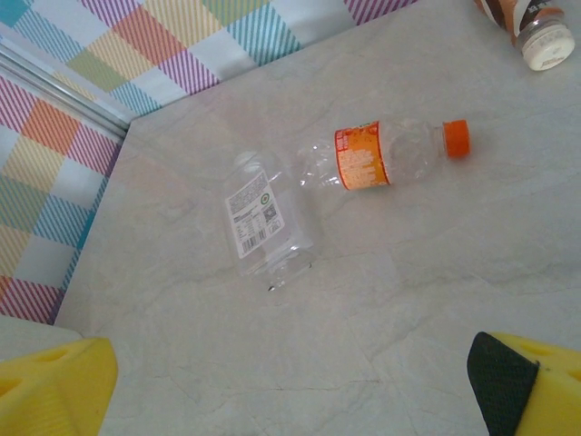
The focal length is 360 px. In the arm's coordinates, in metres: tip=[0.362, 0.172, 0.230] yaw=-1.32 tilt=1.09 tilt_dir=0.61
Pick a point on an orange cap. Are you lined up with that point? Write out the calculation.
Orange cap: at (457, 139)
Spot straight below the gripper: (462, 395)
Gap right in the picture: about 0.046 m
Gap up in the picture: about 0.188 m
Picture right, in the arm's axes = (cos(yaw), sin(yaw)) = (cos(-1.32), sin(-1.32)) = (0.248, -0.969)
Picture up, in the arm's axes = (-sin(yaw), cos(yaw)) = (0.969, 0.248)
Move = gap right * picture right + gap up * picture up = 0.046 * (0.248, -0.969) + 0.188 * (0.969, 0.248) = (0.194, 0.002) m
Target = tip + move = (0.362, 0.172) + (0.194, 0.002) = (0.556, 0.174) m
Distance to move = sqrt(0.194^2 + 0.002^2) = 0.194 m
Lined up (within 0.02 m)? 0.194 >= 0.02, so no
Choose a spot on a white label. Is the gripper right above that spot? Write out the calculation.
White label: at (263, 222)
Spot straight below the gripper: (462, 395)
Gap right in the picture: about -0.141 m
Gap up in the picture: about 0.159 m
Picture right, in the arm's axes = (cos(yaw), sin(yaw)) = (cos(-1.32), sin(-1.32)) = (0.248, -0.969)
Picture up, in the arm's axes = (-sin(yaw), cos(yaw)) = (0.969, 0.248)
Move = gap right * picture right + gap up * picture up = -0.141 * (0.248, -0.969) + 0.159 * (0.969, 0.248) = (0.119, 0.176) m
Target = tip + move = (0.362, 0.172) + (0.119, 0.176) = (0.481, 0.348) m
Distance to move = sqrt(0.119^2 + 0.176^2) = 0.212 m
Lined up (within 0.02 m)? 0.212 >= 0.02, so no
